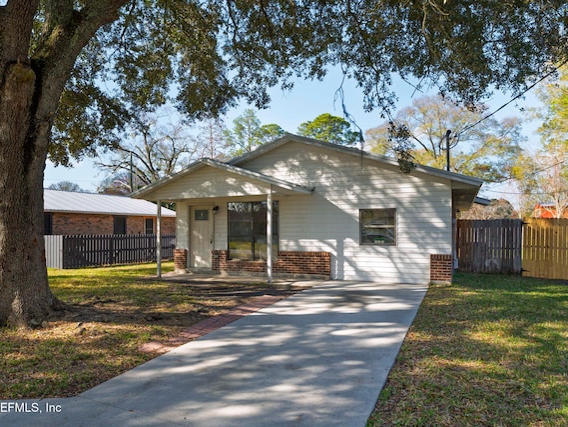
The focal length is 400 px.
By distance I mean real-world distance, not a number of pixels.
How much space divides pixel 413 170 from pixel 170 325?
7.18 meters

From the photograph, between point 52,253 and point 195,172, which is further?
point 52,253

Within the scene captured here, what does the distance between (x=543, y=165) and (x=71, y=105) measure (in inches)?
1173

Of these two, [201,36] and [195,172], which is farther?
[195,172]

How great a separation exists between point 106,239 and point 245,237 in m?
8.07

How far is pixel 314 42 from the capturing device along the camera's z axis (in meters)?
8.97

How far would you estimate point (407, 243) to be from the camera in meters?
10.8

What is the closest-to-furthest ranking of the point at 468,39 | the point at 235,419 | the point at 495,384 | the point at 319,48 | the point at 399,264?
the point at 235,419
the point at 495,384
the point at 468,39
the point at 319,48
the point at 399,264

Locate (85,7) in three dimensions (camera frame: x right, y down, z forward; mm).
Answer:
(-3255, -3369, 6456)

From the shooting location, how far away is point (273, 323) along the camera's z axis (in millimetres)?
6466

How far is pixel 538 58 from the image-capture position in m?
7.54

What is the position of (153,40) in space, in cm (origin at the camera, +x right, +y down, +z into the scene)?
(-336, -443, 1017)

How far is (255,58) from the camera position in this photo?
32.3ft

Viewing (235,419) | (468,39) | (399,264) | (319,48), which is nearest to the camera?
(235,419)

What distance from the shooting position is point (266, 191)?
1079 cm

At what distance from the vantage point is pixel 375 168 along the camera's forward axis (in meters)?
11.1

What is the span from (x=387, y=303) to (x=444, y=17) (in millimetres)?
5302

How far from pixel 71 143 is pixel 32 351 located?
723cm

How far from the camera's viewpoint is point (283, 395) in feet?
12.3

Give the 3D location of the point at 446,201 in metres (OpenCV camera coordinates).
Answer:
(4.13, -0.30, 10.33)

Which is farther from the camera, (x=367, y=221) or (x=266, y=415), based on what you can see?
(x=367, y=221)

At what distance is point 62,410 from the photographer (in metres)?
3.36

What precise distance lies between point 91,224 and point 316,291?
16.5 meters
